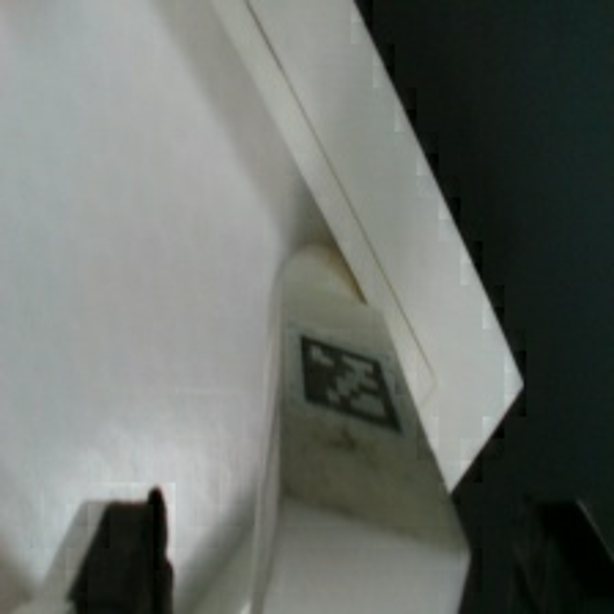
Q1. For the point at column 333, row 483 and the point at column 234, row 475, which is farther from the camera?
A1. The point at column 234, row 475 sits farther back.

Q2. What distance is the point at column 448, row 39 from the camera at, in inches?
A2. Looks like 5.6 in.

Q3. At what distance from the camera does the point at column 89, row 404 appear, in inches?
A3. 6.0 in, roughly.

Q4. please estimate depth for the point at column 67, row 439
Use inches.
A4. Roughly 6.1 in.

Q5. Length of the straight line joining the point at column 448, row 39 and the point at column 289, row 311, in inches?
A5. My estimate is 3.1 in.

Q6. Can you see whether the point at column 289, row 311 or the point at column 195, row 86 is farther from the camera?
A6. The point at column 195, row 86 is farther.

